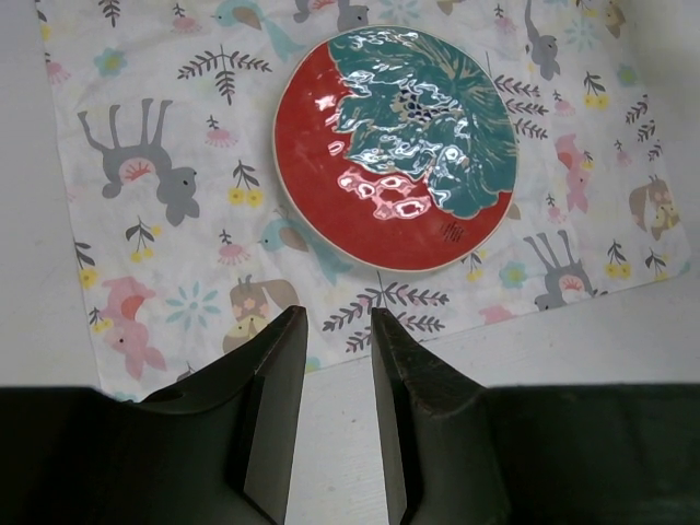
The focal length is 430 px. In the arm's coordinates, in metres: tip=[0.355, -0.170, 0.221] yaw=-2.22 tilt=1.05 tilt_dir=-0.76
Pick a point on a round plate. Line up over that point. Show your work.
Round plate: pixel (395, 137)
Spot straight below the gripper: (296, 325)
Error right in the picture ≈ 0.082 m
Error up in the picture ≈ 0.163 m
Picture right, in the arm's axes = (cos(yaw), sin(yaw)) = (cos(-2.22), sin(-2.22)) = (-0.605, -0.797)
Picture up, in the arm's axes = (-sin(yaw), cos(yaw)) = (0.797, -0.605)
Move = error right × picture right + error up × picture up = 0.082 × (-0.605, -0.797) + 0.163 × (0.797, -0.605) = (0.080, -0.164) m
New position = tip + move = (0.355, -0.170) + (0.080, -0.164) = (0.435, -0.334) m
Distance to move = √(0.080² + (-0.164)²) = 0.182 m
Lined up before the move (within 0.02 m)? 0.182 ≥ 0.02, so no
